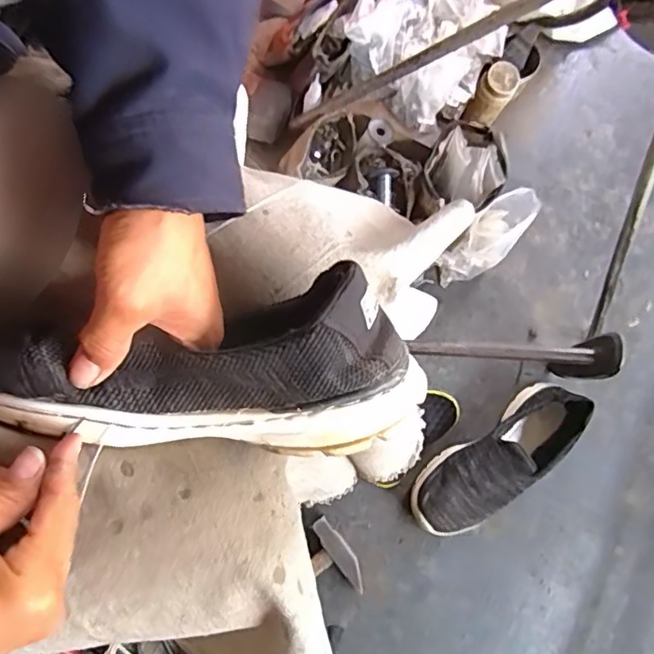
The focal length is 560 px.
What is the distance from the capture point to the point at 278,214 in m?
0.360

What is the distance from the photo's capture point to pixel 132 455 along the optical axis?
306 millimetres

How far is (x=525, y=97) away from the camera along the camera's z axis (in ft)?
2.838

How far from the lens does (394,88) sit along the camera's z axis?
74.6 centimetres

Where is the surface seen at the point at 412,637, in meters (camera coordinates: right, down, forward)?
(0.109, 0.404, 0.710)

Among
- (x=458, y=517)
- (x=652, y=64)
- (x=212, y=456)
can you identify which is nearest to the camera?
(x=212, y=456)

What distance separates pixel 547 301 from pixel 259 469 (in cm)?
61.1

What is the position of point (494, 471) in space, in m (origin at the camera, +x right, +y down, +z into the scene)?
(0.201, 0.178, 0.693)

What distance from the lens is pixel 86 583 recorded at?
0.953ft

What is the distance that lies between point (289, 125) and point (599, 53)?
0.473 meters

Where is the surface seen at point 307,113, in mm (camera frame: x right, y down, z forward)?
(-29, -273, 761)

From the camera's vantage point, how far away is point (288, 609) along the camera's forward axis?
311mm

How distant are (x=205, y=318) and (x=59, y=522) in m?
0.125

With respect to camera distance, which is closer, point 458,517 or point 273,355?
point 273,355

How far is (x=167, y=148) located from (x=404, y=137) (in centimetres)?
54.3

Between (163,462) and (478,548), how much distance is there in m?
0.560

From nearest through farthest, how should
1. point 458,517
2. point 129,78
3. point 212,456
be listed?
point 129,78 < point 212,456 < point 458,517

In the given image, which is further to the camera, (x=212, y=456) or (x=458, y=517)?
(x=458, y=517)

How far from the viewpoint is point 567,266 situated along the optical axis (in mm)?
842

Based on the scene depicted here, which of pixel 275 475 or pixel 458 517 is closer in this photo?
pixel 275 475

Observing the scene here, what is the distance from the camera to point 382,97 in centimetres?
75.4

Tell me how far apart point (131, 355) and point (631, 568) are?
2.465 feet

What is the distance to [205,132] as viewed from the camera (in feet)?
0.945
